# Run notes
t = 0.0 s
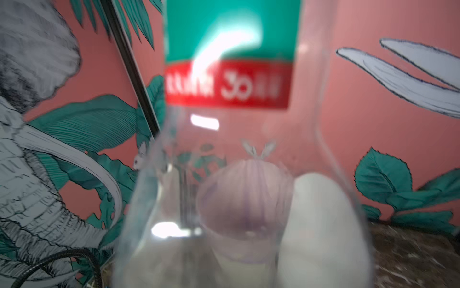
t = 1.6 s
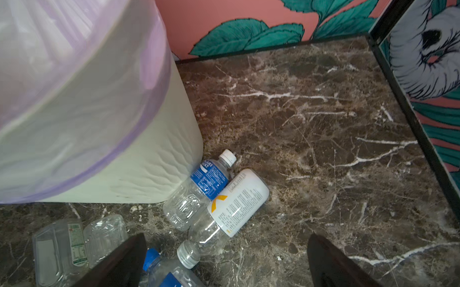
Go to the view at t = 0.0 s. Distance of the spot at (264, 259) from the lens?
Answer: 0.142 metres
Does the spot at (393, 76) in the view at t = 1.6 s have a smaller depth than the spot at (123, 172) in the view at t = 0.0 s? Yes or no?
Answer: yes
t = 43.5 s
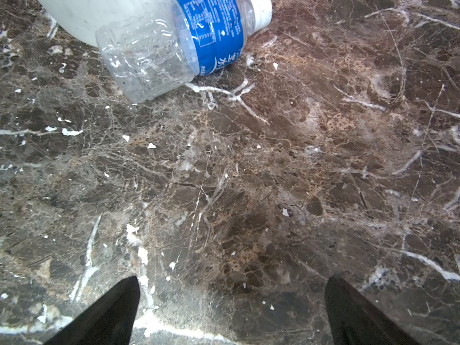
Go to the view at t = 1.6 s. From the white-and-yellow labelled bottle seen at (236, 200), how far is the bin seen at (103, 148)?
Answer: 0.207 metres
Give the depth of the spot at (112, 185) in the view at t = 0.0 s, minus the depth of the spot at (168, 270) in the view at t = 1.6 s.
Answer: 0.421 metres
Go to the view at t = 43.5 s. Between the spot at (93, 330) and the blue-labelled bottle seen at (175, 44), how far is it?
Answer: 0.182 metres
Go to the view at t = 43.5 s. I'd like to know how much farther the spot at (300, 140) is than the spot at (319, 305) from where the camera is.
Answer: 0.038 metres
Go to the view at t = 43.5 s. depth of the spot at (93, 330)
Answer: 0.065 metres
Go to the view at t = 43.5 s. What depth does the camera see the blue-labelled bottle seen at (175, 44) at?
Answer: 0.166 metres
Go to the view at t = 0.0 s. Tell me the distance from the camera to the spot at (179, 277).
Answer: 0.082 metres
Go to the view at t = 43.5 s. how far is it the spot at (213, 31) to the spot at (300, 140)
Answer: 0.127 metres
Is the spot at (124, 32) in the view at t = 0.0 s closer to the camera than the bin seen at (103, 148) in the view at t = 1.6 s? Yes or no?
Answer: no
